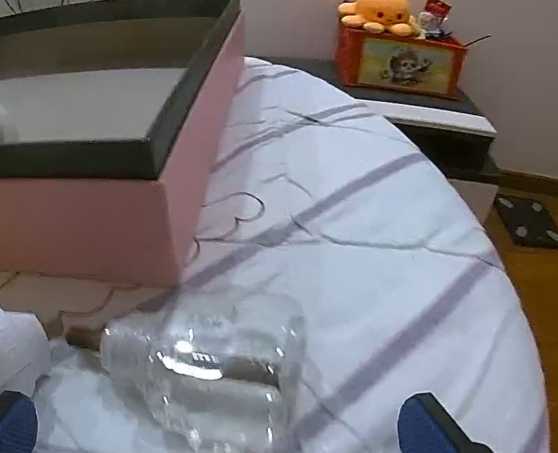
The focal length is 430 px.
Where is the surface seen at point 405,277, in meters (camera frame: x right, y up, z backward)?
(0.049, -0.019, -0.161)

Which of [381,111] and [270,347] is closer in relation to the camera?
[270,347]

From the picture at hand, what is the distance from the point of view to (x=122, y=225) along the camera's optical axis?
133 mm

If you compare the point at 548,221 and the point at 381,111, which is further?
the point at 548,221

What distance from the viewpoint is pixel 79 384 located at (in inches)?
4.60

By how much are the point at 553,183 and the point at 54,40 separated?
1.796 meters

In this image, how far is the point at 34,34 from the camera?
0.980ft

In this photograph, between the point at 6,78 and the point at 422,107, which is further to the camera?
the point at 422,107

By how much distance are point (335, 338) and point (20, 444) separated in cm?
10.0

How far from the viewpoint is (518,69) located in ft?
4.103

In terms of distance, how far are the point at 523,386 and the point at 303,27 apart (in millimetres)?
1244

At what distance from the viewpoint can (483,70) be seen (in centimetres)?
126.2

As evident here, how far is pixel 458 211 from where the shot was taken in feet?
0.655

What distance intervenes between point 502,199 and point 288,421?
5.163ft

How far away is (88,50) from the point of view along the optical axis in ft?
1.011

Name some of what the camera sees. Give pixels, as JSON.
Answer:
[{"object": "clear bottle", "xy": [215, 383]}]

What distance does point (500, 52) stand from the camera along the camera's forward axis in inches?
47.86

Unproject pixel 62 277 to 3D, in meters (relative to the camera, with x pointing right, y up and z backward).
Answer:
(-0.082, -0.018, -0.150)
